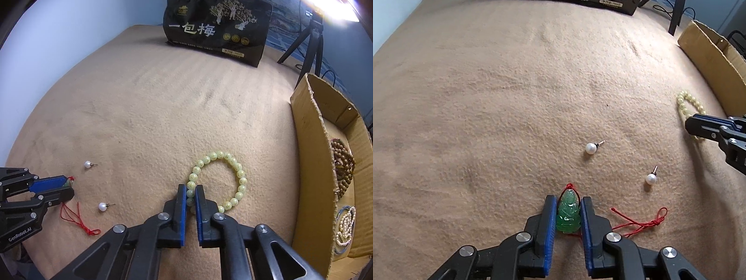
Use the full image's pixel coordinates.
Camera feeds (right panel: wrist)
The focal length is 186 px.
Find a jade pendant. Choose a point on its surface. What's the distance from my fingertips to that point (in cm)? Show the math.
Where the fingertips would meet: pixel (566, 203), depth ≈ 13.1 cm
Jade pendant: pixel (567, 217), depth ≈ 11.0 cm
Forward = object depth - fingertip depth = 11.0 - 13.1 = -2.1 cm
Right of the fingertips ≈ 0.1 cm
Down from the fingertips ≈ 0.4 cm
Distance = sqrt(forward^2 + right^2 + down^2) = sqrt((-2.1)^2 + 0.1^2 + 0.4^2) = 2.1 cm
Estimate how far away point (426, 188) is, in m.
0.109
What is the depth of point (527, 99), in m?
0.152
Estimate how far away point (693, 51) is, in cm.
22.7
